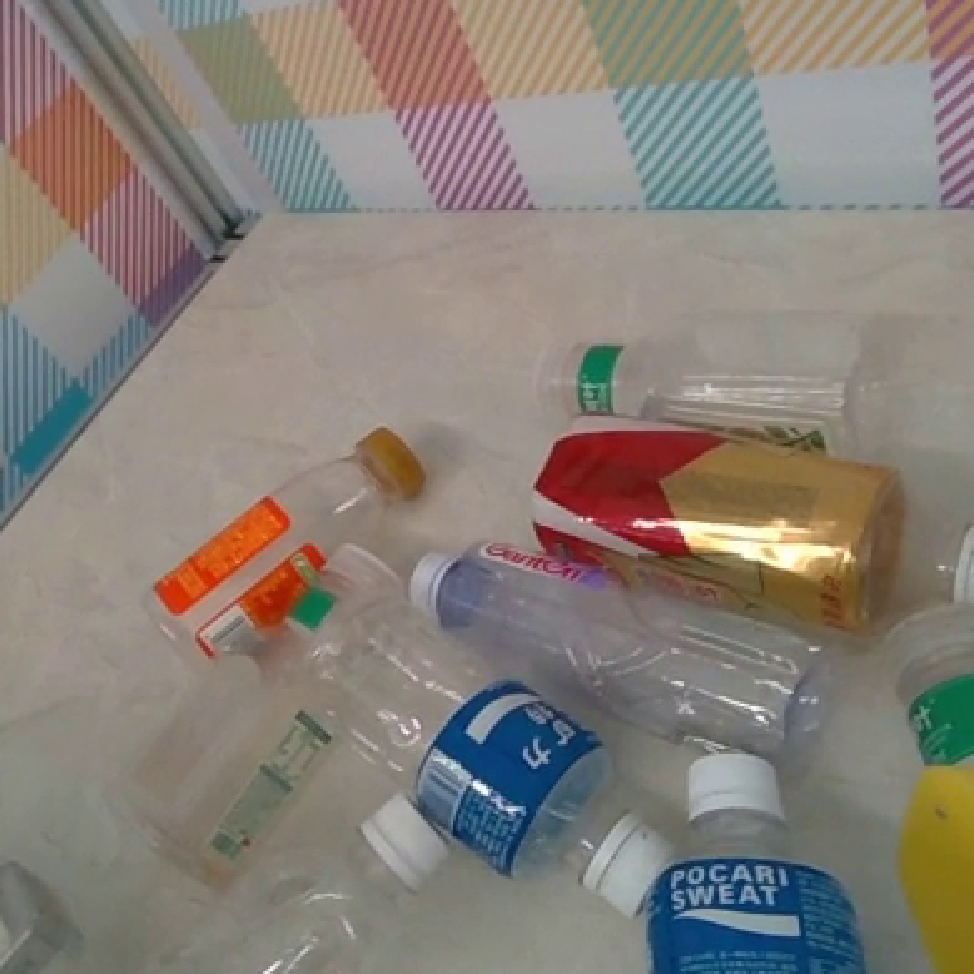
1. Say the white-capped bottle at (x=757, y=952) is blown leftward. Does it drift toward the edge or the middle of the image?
the middle
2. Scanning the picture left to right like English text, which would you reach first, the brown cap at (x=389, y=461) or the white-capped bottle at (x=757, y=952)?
the brown cap
